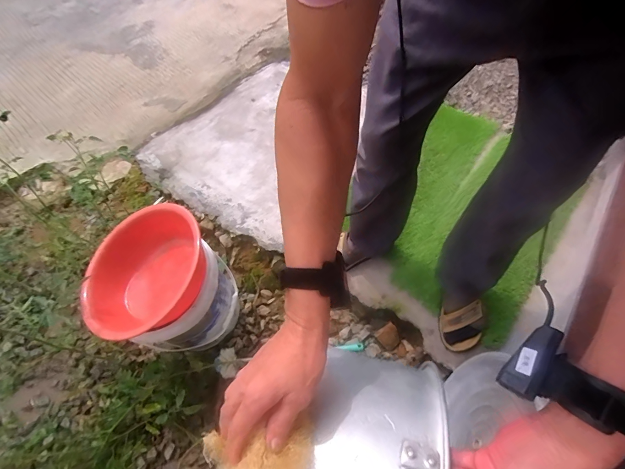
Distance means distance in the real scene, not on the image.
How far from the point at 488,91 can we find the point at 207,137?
54.84 inches

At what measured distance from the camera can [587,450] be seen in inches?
10.15

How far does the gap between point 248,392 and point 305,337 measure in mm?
75

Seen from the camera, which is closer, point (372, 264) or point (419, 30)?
point (419, 30)

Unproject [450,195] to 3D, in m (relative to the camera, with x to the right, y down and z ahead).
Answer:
(0.469, -0.133, 1.130)

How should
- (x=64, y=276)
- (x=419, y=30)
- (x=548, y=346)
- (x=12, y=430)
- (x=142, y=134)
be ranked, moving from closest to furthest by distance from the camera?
(x=548, y=346) < (x=419, y=30) < (x=12, y=430) < (x=64, y=276) < (x=142, y=134)

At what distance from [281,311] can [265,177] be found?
50.4cm

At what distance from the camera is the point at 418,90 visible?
552 mm

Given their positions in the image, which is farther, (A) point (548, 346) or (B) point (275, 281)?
(B) point (275, 281)

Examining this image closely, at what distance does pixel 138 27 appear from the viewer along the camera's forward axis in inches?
83.68

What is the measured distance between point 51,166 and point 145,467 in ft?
4.137

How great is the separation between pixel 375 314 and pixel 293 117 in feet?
2.691

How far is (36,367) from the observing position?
1019 mm

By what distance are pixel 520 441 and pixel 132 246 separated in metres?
0.841

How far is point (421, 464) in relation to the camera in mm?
327

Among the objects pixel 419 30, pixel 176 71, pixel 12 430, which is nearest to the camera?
pixel 419 30

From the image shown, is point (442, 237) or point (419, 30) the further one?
point (442, 237)

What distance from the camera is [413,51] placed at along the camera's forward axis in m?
0.512

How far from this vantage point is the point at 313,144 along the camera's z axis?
319 mm

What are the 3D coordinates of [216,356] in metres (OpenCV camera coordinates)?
(-0.282, 0.361, 0.980)

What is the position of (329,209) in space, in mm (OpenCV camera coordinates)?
(17, -26, 342)

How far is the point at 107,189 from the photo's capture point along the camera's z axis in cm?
134.1

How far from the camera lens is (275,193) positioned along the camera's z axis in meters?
1.189
